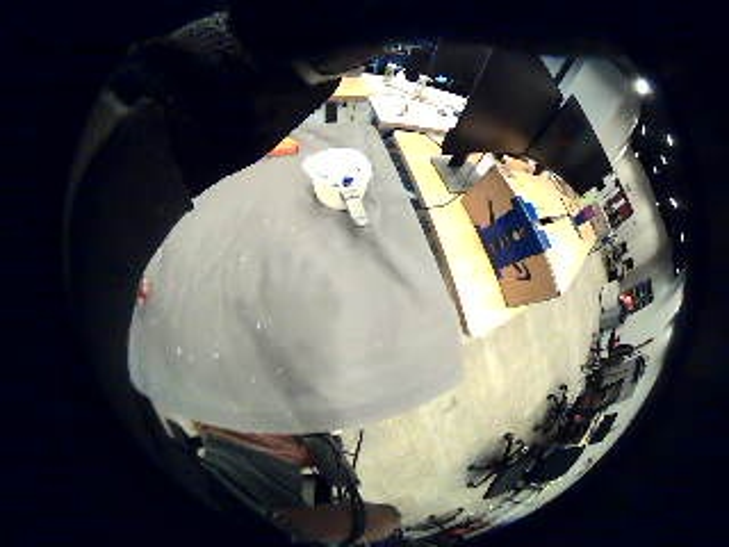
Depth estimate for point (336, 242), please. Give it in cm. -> Somewhere near 36.8 cm.
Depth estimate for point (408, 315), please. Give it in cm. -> Somewhere near 33.2 cm.
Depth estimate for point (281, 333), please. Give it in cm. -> Somewhere near 27.0 cm.
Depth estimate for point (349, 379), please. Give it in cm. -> Somewhere near 26.0 cm.
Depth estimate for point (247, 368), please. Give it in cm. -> Somewhere near 22.8 cm.
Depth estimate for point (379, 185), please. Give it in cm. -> Somewhere near 46.4 cm.
